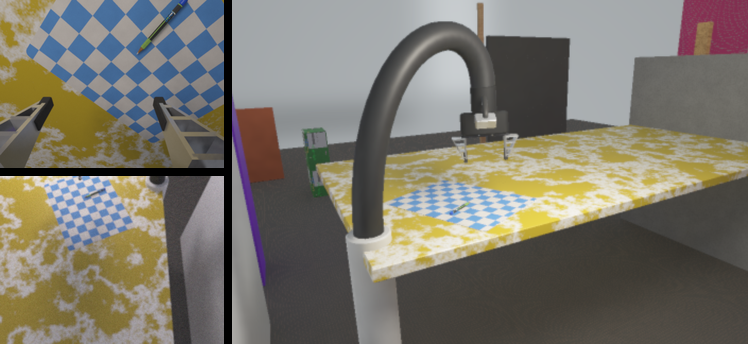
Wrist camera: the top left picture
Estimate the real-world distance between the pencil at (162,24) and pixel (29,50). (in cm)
roughly 21.1cm

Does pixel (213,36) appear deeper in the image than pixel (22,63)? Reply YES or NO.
NO.

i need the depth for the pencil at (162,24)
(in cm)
Approximately 19.2cm.

